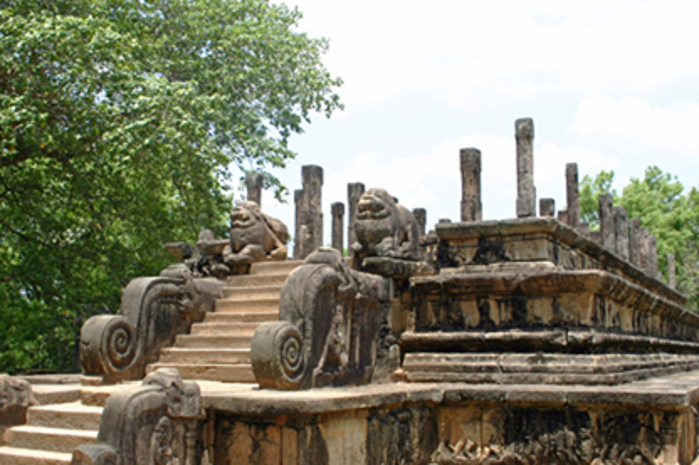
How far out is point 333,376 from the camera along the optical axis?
6.00m

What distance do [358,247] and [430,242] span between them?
1318 millimetres

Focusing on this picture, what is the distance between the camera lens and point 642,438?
5792mm

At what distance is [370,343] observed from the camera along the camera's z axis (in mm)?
6733

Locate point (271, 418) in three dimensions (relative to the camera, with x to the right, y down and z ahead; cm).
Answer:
(-50, 120, 478)

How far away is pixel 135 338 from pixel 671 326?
1043 cm

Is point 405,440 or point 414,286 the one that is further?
point 414,286

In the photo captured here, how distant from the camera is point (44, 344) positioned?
20406mm

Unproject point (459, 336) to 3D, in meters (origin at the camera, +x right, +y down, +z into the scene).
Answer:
(1.02, 0.97, 7.01)

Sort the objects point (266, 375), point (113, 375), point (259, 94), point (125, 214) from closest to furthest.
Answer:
point (266, 375) < point (113, 375) < point (125, 214) < point (259, 94)

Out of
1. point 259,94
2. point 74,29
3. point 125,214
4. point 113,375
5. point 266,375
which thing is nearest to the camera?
point 266,375

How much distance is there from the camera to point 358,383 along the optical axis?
256 inches

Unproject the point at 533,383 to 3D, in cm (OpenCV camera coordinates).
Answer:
(158, 130, 648)

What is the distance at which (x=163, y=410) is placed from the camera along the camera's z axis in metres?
4.74

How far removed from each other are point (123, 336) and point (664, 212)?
3828cm

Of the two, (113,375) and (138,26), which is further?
(138,26)

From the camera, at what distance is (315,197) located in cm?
930

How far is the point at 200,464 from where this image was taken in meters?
5.00

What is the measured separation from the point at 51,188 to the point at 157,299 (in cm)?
759

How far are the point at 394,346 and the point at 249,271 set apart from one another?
2.14 meters

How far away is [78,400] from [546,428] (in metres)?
3.86

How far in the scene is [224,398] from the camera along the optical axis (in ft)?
16.1
